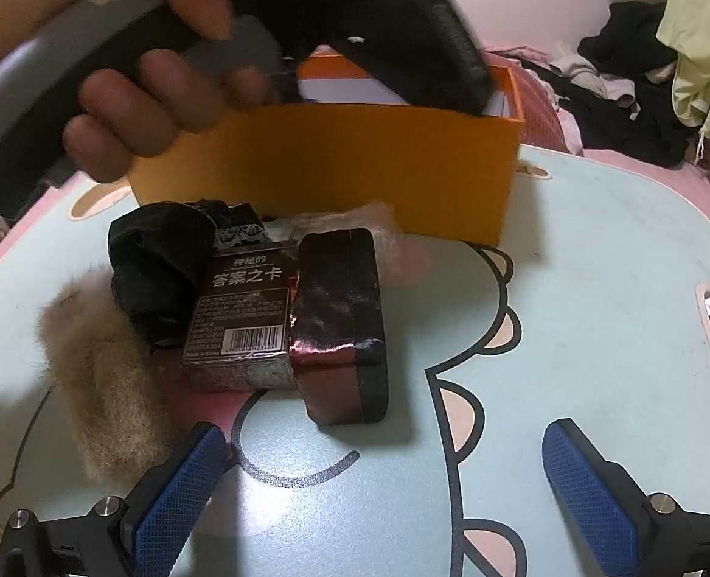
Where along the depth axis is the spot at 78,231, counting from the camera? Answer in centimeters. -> It's 23.4 cm away.
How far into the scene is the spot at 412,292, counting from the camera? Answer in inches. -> That's 6.2 in.
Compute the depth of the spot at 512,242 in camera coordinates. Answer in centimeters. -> That's 17.7 cm.
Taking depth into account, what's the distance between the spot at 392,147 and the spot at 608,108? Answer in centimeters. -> My estimate is 98.2 cm.
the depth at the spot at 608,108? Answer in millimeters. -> The spot at 608,108 sits about 747 mm away.
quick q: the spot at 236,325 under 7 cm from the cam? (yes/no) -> no
